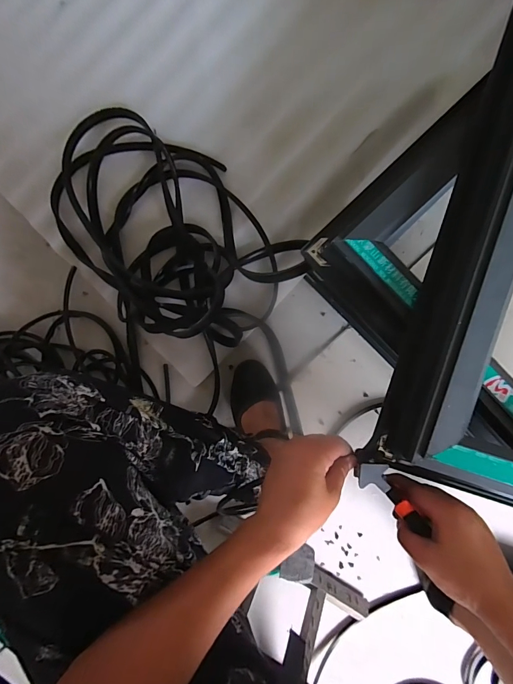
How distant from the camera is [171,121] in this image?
66.3cm

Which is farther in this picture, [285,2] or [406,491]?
[285,2]

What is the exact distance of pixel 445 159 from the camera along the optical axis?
1.294ft

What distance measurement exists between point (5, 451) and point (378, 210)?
42.6 cm

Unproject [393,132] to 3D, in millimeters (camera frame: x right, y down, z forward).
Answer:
(253, -387, 650)

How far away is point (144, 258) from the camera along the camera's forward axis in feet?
2.097

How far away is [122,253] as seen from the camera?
26.68 inches

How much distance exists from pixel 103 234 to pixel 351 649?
4.029 ft

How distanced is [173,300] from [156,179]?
0.229 metres

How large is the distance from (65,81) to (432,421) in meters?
0.848

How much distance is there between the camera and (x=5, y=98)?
2.180ft

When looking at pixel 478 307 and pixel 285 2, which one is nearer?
pixel 478 307

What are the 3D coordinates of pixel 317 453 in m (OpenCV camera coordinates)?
(0.059, 0.109, 0.343)

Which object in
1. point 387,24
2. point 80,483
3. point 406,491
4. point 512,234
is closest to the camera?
point 80,483

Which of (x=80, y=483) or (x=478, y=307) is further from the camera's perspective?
(x=478, y=307)

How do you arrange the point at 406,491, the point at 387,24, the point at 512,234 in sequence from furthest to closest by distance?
the point at 387,24
the point at 406,491
the point at 512,234

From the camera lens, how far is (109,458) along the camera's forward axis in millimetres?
309

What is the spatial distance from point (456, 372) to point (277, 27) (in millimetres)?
700

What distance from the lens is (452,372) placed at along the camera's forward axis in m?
0.341

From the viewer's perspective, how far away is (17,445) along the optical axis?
265 millimetres

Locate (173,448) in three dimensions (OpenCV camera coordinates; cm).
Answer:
(-8.8, 11.4, 37.7)

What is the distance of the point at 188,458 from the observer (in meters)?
0.396

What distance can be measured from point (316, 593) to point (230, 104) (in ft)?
3.044
